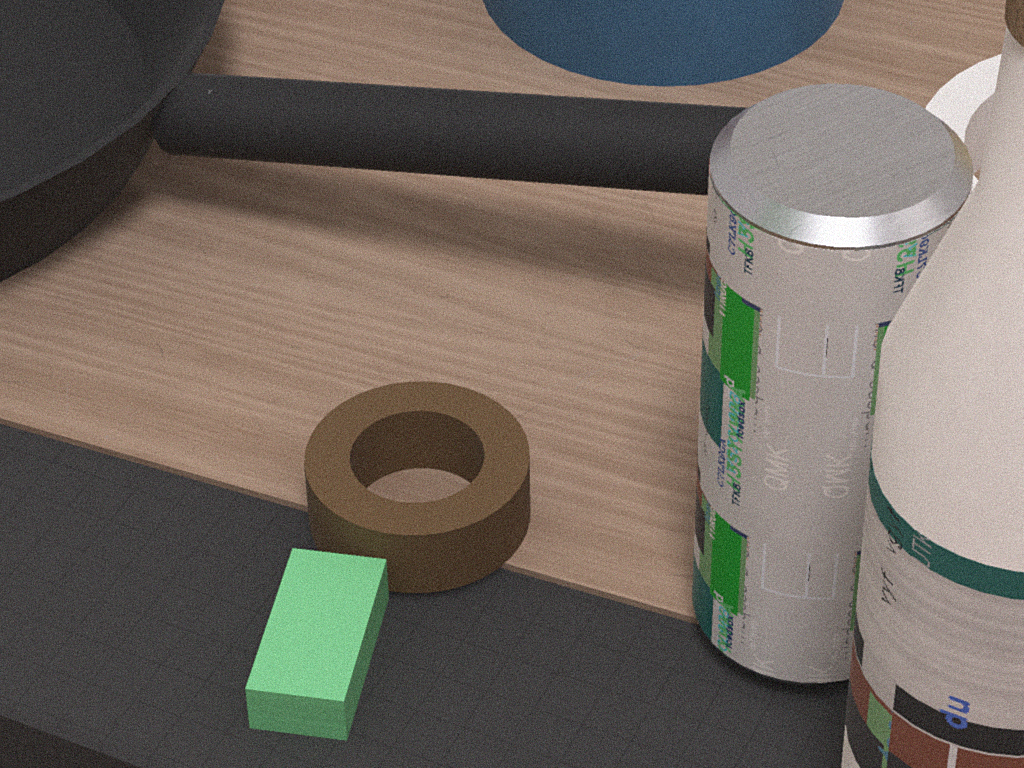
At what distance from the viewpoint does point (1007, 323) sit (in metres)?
0.492

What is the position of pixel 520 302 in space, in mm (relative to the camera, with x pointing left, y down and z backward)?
(-2, -21, -749)

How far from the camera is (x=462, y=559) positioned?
2.186ft

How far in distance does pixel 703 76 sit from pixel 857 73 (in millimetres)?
45

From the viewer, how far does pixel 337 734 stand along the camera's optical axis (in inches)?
25.13

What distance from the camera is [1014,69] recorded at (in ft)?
1.546

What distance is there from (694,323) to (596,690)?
129mm

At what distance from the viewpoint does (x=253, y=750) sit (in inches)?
25.09

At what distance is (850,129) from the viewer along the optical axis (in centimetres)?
58.0

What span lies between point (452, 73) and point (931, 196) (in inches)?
11.30

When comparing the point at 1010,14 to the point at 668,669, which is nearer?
the point at 1010,14

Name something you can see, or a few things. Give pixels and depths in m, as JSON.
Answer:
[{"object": "can", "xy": [804, 357], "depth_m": 0.578}]

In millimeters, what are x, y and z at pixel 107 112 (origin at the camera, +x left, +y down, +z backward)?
(114, -77, -808)

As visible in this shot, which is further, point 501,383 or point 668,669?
point 501,383

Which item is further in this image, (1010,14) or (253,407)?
(253,407)

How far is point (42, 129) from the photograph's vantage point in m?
0.803

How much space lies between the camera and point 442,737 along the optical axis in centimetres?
63.9

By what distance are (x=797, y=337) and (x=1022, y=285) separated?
9.2 centimetres
